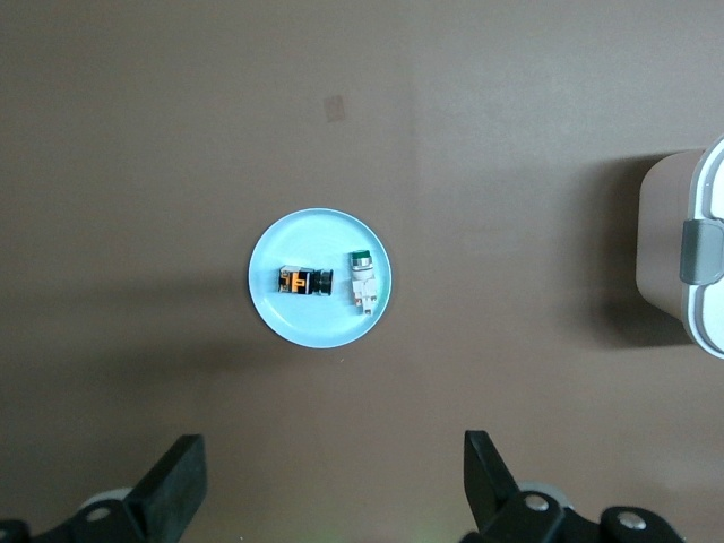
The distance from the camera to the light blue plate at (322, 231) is 0.566 metres.
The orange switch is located 0.399 metres from the end effector's fingertips.
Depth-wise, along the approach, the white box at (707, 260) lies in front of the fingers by 0.263 metres.
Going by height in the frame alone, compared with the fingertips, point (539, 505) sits lower.
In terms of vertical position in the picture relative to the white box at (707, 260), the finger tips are further down.
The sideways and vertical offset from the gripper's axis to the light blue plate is 0.045 metres left and 0.085 metres up.
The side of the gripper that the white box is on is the right.
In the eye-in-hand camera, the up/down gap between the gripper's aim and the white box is 0.055 metres up.
